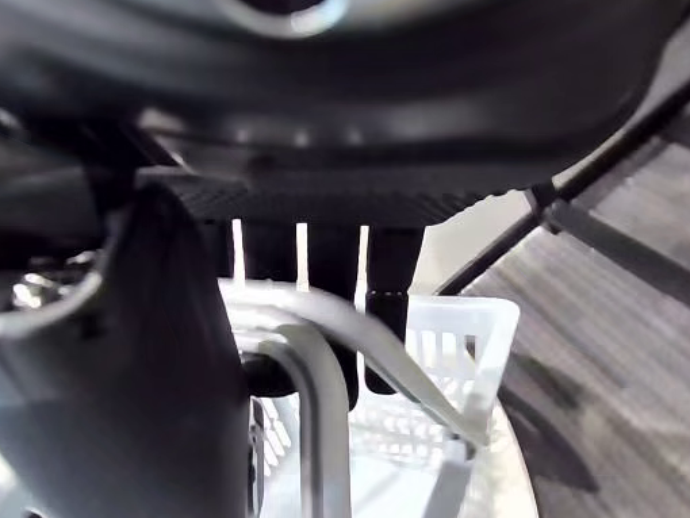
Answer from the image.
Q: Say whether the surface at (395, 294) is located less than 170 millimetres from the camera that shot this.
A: Yes
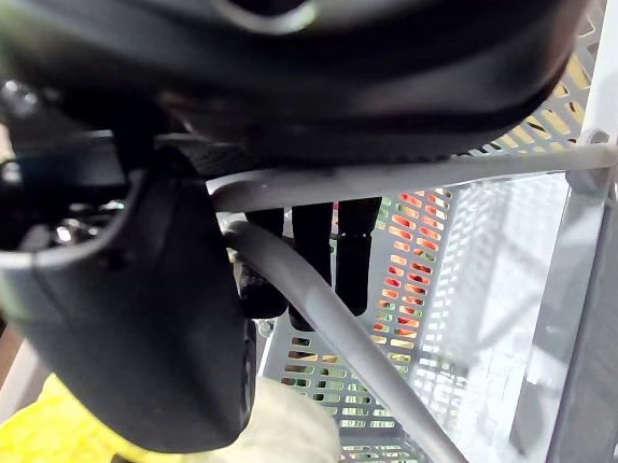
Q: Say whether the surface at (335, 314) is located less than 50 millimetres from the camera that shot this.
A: No
